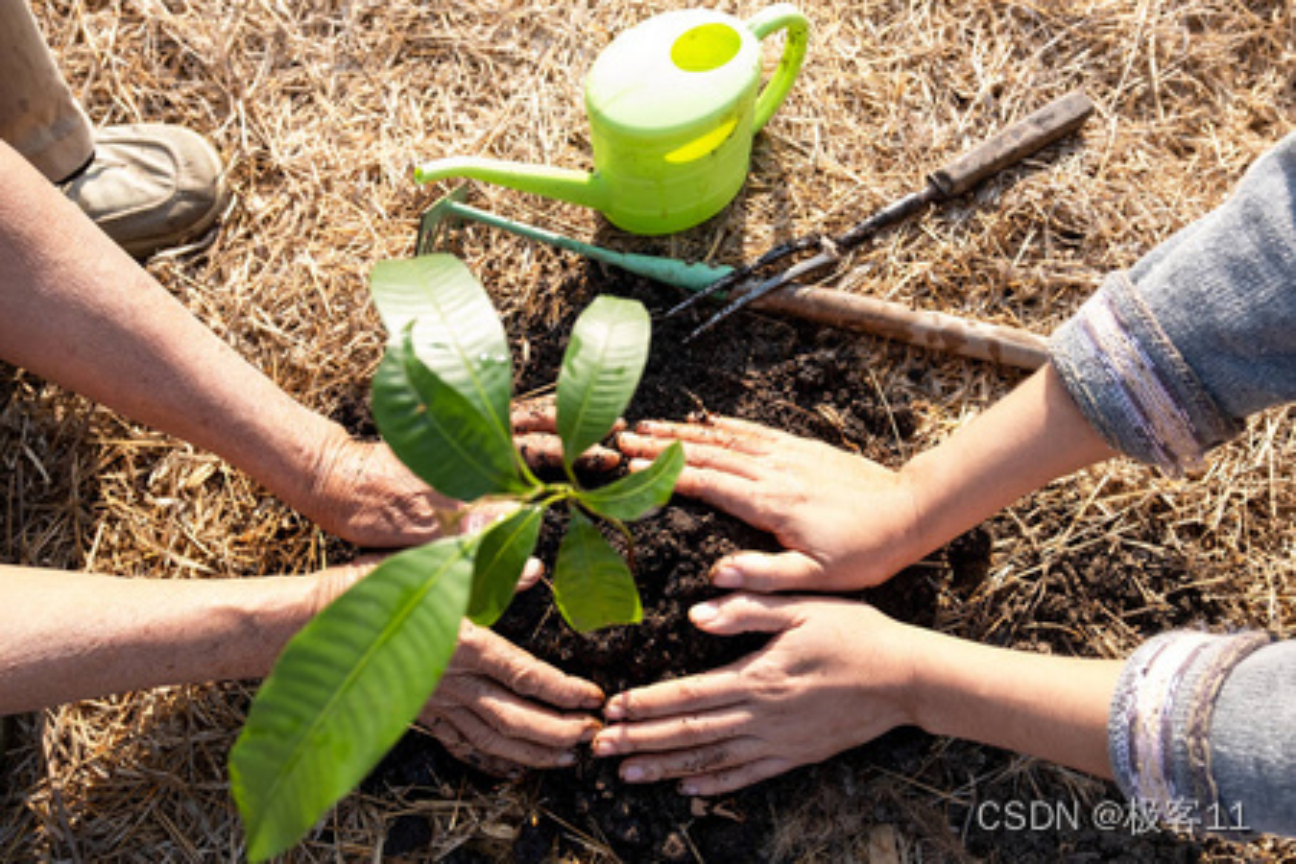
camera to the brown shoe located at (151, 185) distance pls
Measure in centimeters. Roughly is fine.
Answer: Roughly 140 centimeters from the viewpoint.
